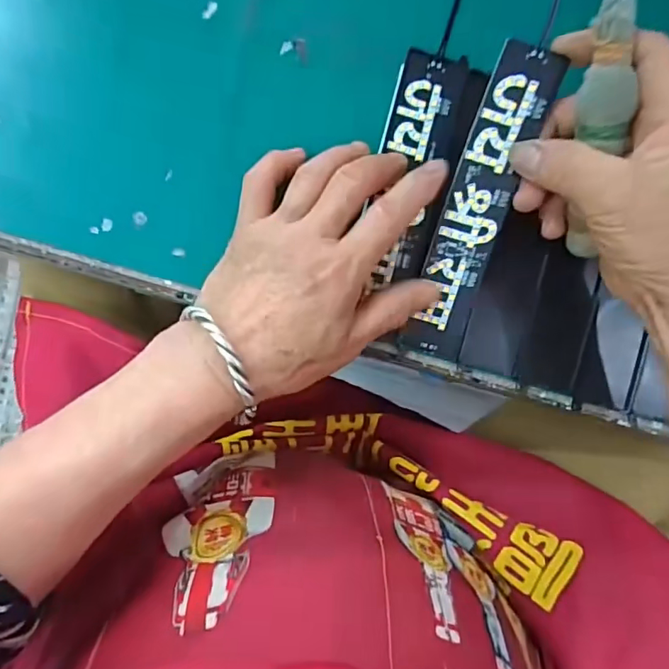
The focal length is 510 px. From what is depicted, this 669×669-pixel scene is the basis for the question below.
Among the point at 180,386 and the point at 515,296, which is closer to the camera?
the point at 180,386

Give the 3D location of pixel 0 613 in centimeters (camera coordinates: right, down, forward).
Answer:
(-14.2, 11.8, 21.6)

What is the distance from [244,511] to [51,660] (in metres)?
0.129

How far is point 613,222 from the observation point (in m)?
0.237

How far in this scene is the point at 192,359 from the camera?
0.815 ft

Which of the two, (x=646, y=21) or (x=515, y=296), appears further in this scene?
(x=646, y=21)

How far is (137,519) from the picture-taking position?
0.306 m

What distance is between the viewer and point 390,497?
1.049 ft

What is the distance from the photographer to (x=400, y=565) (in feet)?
0.891

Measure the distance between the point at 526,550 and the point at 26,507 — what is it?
28.1cm

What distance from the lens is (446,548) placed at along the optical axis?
1.002ft

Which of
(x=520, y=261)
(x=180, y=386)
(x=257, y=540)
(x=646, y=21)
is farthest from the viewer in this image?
(x=646, y=21)

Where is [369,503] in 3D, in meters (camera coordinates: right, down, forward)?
(0.021, 0.102, 0.307)

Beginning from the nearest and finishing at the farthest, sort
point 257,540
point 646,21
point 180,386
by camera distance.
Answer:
1. point 180,386
2. point 257,540
3. point 646,21

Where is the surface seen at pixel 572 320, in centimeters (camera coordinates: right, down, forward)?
(14.7, -0.9, 31.4)

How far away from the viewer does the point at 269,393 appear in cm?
25.6

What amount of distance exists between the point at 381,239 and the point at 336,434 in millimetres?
184

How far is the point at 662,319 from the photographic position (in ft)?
0.814

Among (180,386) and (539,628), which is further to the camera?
(539,628)

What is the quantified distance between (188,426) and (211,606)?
0.287ft

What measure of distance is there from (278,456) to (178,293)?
122 mm

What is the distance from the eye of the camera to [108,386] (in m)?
0.247

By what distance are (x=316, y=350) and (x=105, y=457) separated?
0.109 metres
